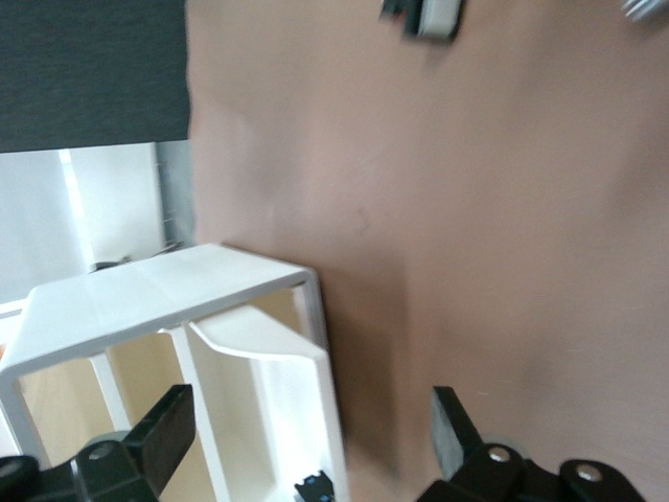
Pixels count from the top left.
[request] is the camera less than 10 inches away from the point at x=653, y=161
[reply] Yes
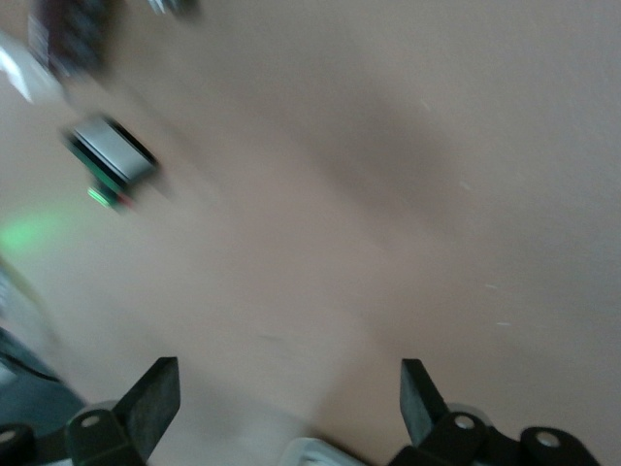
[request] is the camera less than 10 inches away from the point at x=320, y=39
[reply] Yes
